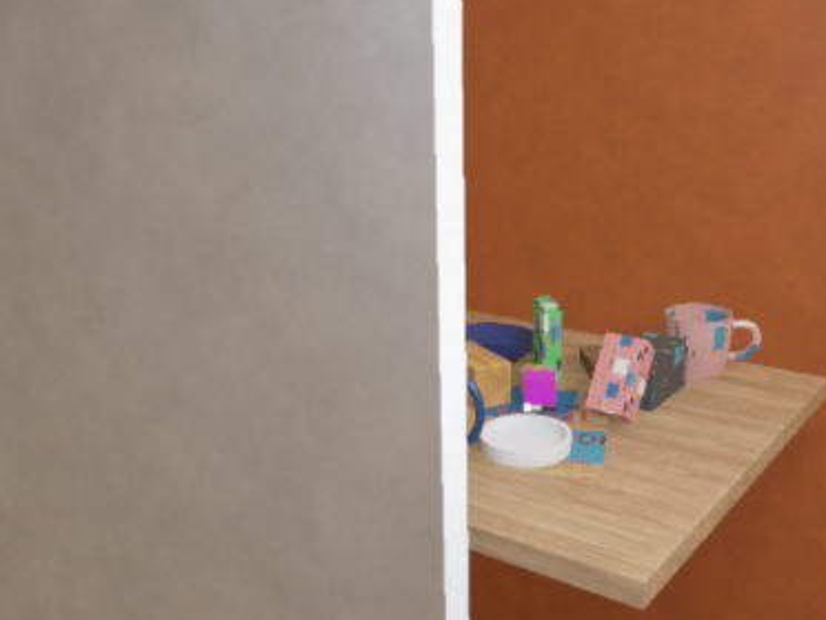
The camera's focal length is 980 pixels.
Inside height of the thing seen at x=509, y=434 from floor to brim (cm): 1.3
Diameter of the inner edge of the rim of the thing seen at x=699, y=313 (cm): 7.8
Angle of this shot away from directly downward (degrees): 73
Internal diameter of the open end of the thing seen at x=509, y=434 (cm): 8.6
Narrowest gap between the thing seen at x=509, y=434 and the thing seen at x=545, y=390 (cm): 5.5
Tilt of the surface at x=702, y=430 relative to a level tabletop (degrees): 0
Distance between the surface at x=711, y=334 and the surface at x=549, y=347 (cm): 19.6
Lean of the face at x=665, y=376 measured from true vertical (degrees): 0
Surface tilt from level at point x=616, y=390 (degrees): 57
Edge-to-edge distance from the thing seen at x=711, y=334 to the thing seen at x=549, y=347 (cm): 14.0
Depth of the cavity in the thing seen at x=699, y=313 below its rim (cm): 7.1
